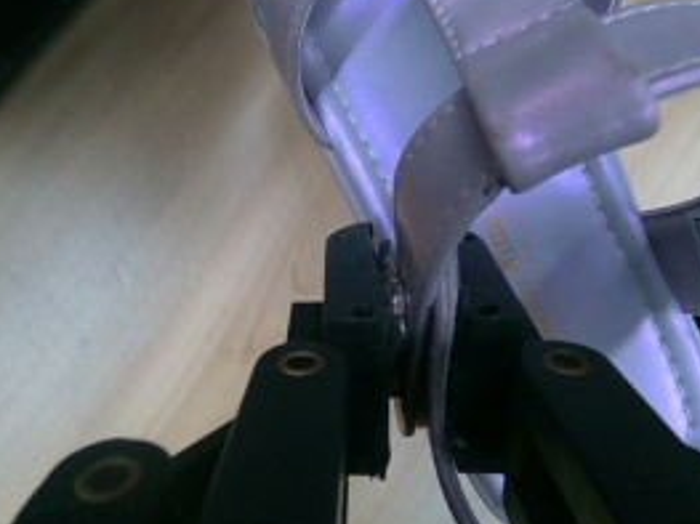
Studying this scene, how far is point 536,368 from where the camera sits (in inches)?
2.83

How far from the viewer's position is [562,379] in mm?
70

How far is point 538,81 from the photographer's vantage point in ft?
0.21

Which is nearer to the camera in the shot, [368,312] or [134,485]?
[134,485]

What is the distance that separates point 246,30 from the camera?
205mm

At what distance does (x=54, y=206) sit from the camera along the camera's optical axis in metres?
0.20

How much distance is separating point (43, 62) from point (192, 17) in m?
0.05

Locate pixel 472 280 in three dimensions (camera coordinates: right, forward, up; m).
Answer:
(0.018, 0.087, -0.003)

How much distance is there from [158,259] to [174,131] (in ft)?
0.15

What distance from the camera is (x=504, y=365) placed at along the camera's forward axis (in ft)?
0.26

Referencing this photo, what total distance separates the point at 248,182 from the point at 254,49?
49 mm

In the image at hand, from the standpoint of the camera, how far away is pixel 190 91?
0.20 metres

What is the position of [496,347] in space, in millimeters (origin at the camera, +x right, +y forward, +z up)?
(20, 79, -11)

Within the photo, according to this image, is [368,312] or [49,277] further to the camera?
[49,277]

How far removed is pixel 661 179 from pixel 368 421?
19.8 cm

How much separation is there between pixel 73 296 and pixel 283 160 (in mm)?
88

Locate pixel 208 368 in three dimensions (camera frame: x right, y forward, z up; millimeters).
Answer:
(-50, 205, -38)

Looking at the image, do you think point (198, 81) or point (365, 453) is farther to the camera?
point (198, 81)

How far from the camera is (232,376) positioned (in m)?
0.21

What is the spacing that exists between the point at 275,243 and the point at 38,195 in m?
0.08

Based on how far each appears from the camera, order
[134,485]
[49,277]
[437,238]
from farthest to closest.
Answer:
[49,277]
[437,238]
[134,485]

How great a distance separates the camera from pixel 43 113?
0.20 metres

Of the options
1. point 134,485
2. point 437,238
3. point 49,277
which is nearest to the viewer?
point 134,485
